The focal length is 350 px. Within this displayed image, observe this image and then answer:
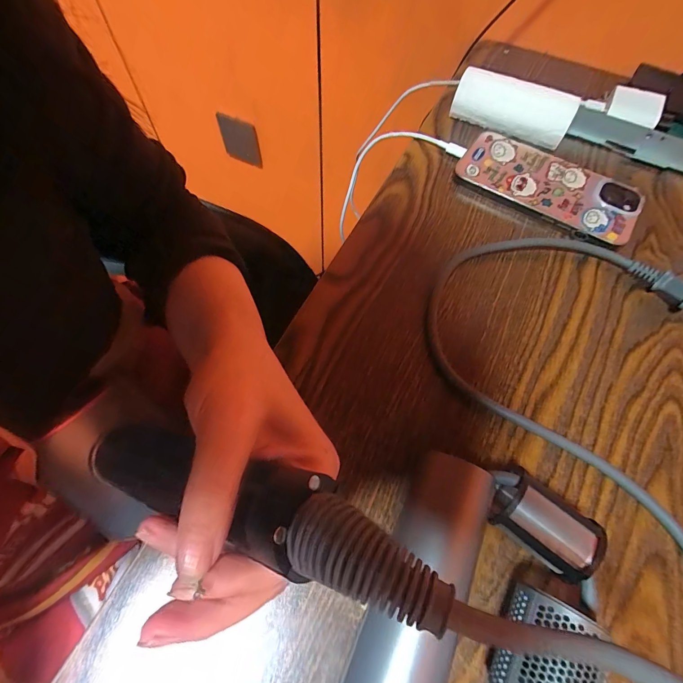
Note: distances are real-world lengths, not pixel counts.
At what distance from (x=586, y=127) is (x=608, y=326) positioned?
0.200 meters

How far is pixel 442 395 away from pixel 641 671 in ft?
0.456

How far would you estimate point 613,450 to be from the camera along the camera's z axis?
8.25 inches

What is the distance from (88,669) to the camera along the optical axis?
0.161 metres

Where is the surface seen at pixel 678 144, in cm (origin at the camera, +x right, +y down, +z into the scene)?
(28.7, -16.7, 29.9)

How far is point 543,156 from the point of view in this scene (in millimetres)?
296

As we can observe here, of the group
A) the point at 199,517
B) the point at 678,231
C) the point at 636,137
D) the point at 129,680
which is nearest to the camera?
the point at 199,517

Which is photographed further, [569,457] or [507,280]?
[507,280]

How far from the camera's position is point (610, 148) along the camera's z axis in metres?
0.317

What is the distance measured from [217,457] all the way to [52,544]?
0.254 m

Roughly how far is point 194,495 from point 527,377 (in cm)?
20.5

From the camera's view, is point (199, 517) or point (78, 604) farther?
point (78, 604)

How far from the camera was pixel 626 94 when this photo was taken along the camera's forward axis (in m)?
0.302

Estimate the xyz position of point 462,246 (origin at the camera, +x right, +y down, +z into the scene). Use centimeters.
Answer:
(9.2, -7.2, 26.8)

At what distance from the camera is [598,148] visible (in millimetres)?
320

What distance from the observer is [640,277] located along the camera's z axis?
0.835ft

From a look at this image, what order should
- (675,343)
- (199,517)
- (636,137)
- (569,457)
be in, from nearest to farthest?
(199,517), (569,457), (675,343), (636,137)

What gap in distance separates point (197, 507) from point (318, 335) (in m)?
0.138

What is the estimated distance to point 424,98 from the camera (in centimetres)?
38.3

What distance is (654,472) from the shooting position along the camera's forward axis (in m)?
0.203

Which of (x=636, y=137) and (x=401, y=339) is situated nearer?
(x=401, y=339)

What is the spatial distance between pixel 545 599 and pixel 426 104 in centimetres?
44.4

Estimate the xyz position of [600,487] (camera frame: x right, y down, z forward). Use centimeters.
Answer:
(14.7, 8.3, 20.0)
